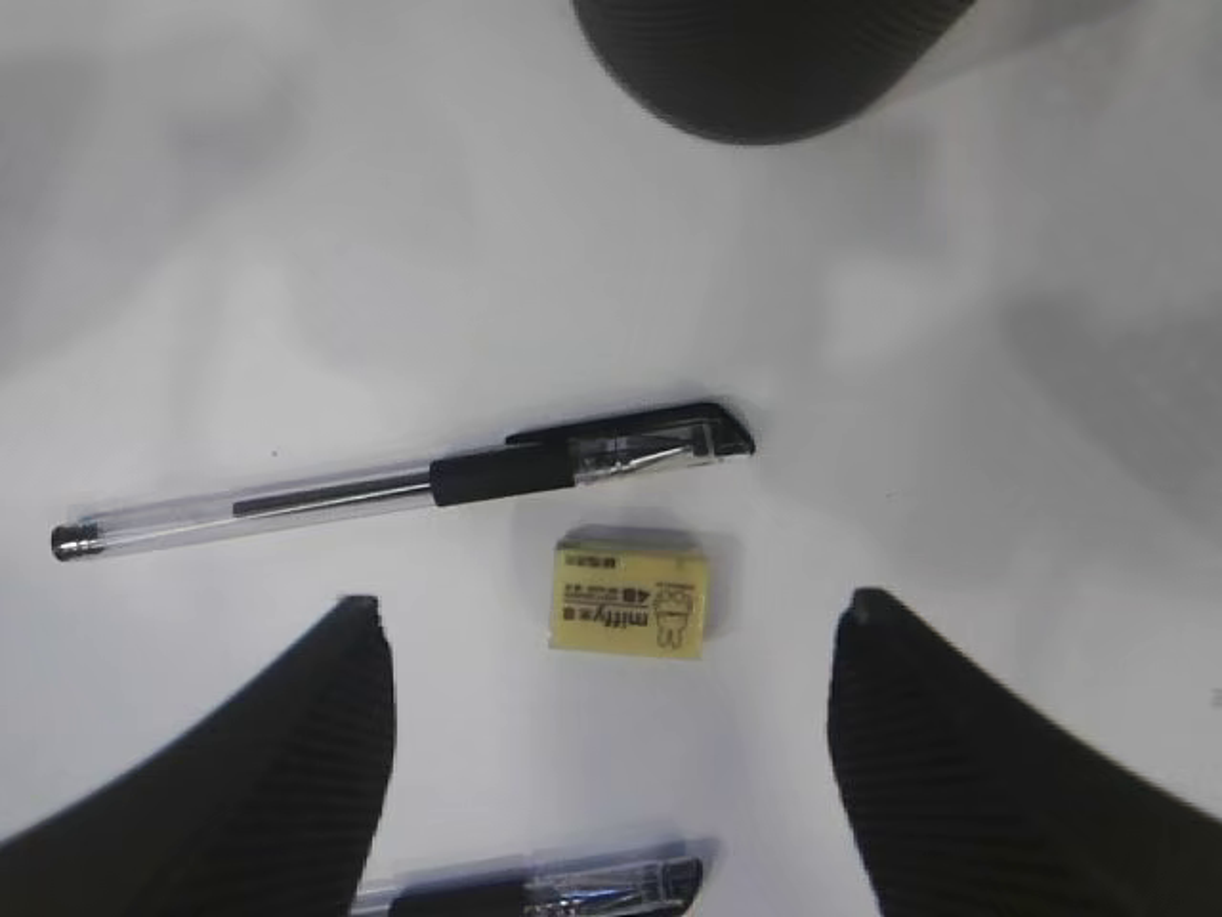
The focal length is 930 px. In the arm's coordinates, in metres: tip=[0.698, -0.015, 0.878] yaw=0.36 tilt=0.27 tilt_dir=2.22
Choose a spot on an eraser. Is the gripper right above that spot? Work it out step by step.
Eraser: pixel (631, 595)
Going straight down, the gripper lands at: (627, 481)
Gap right in the picture ≈ 0.001 m
Gap up in the picture ≈ -0.022 m
Picture right, in the arm's axes = (cos(yaw), sin(yaw)) = (cos(0.36), sin(0.36)) = (0.936, 0.352)
Picture up, in the arm's axes = (-sin(yaw), cos(yaw)) = (-0.352, 0.936)
Move = gap right × picture right + gap up × picture up = 0.001 × (0.936, 0.352) + (-0.022) × (-0.352, 0.936) = (0.009, -0.020) m
Goal = tip + move = (0.698, -0.015) + (0.009, -0.020) = (0.707, -0.035) m
Length of the move = √(0.009² + (-0.020)²) = 0.022 m
Lined up (within 0.02 m)? 0.022 ≥ 0.02, so no
